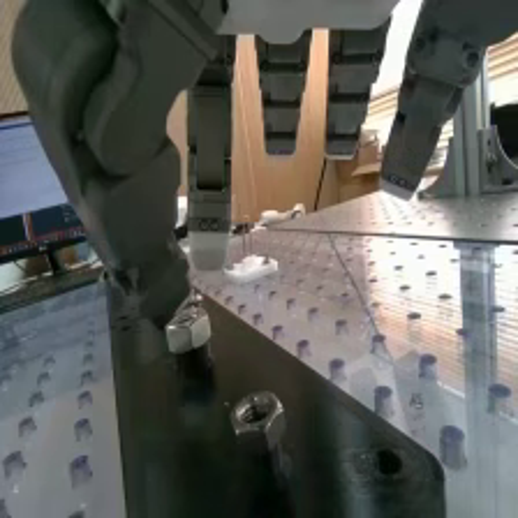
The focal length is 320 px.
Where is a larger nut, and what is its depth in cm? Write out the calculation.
Pixel: (257, 419)
Endpoints: (235, 428), (283, 418)
Size in pixels = √((283 - 235)² + (428 - 418)²) = 49 px
Actual size ≈ 1.2 cm
Depth = focal length × actual size / size in pixels = 320 × 1.2 / 49 = 7.8 cm
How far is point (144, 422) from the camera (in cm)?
11.6
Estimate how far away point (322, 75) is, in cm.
328.9
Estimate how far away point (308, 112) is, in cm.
322.3
